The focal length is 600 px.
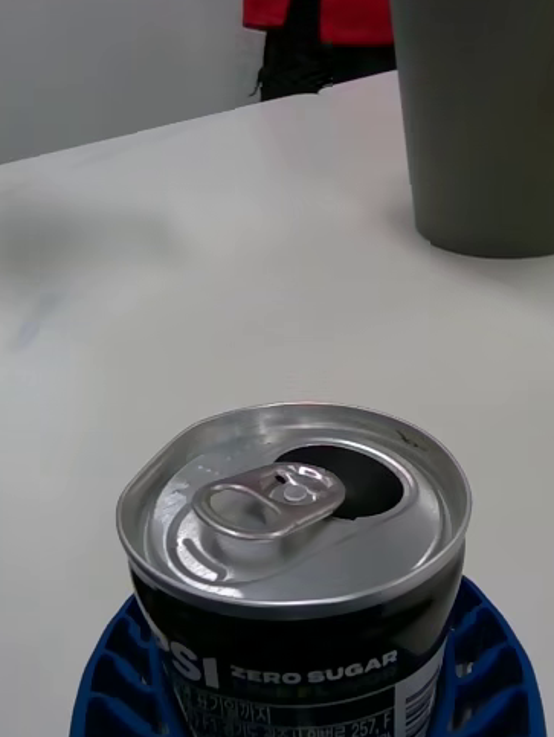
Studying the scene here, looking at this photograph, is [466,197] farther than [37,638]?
Yes

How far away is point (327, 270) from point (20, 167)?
0.566 m

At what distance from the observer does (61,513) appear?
0.300m

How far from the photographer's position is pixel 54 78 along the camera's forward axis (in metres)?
1.108

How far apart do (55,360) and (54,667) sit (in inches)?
9.14

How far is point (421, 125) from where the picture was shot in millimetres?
445

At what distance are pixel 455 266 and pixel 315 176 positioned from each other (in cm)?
26.1

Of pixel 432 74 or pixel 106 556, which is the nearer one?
pixel 106 556

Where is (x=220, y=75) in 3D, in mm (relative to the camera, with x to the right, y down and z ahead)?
(-107, -559, 1158)

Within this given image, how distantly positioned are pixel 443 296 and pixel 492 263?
6.3cm

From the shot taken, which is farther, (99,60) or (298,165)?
(99,60)

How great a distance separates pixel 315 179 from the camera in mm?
655

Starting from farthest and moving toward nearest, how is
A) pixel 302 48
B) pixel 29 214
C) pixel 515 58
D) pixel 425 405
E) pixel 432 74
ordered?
1. pixel 302 48
2. pixel 29 214
3. pixel 432 74
4. pixel 515 58
5. pixel 425 405

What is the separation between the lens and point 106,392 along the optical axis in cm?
38.3

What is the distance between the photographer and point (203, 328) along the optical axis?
1.426 ft

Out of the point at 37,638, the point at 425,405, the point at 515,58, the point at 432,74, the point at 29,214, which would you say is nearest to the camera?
the point at 37,638

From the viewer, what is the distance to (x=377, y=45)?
3.438 feet

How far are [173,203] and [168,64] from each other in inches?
24.78

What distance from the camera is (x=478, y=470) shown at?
0.952 ft

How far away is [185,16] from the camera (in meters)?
1.097

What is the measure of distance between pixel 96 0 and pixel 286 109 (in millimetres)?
433

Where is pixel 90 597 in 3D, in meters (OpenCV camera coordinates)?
(-0.080, 0.099, 0.258)

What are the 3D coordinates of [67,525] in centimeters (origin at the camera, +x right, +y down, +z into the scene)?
(-10.2, 7.7, 29.3)
